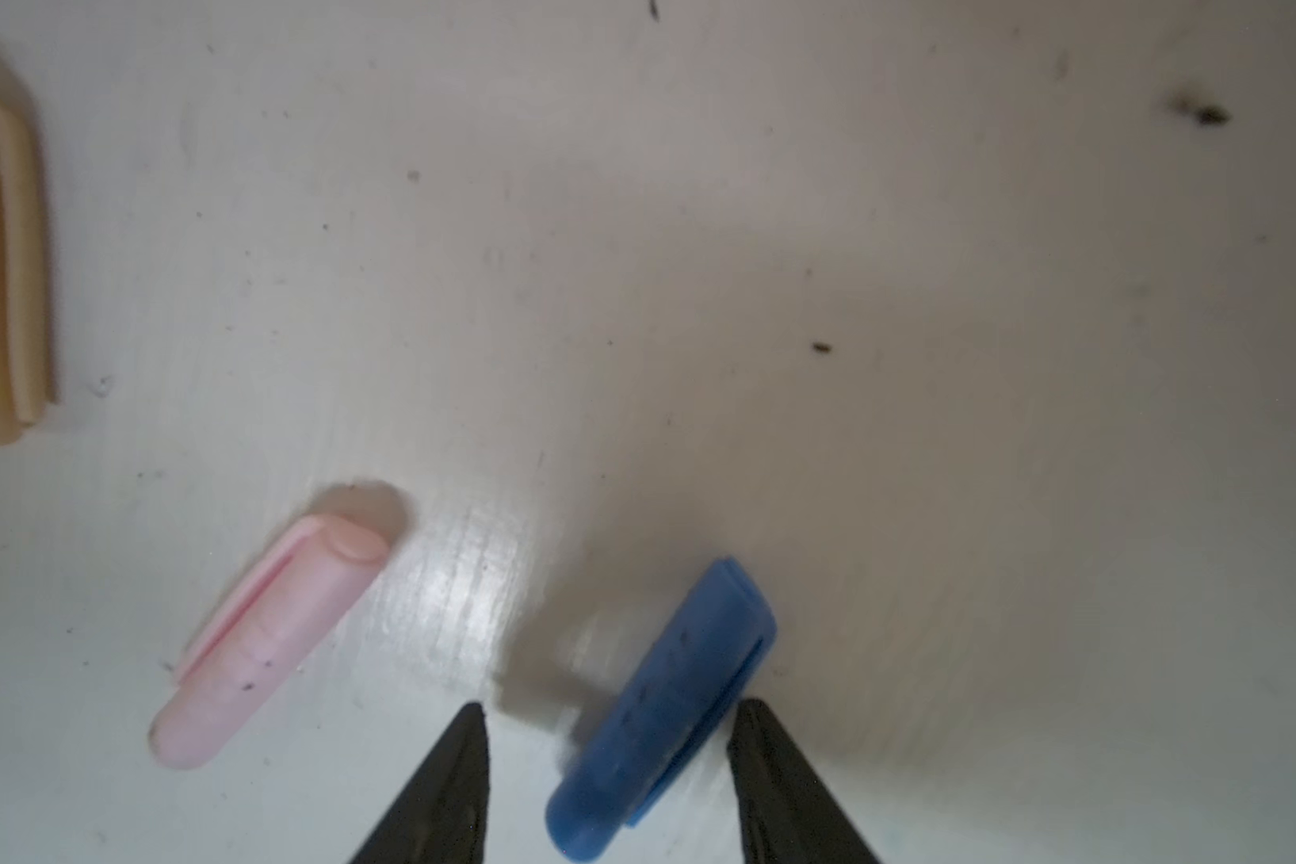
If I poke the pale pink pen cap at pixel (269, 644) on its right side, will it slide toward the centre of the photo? no
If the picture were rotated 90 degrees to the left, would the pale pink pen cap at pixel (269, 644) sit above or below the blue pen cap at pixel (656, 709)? below
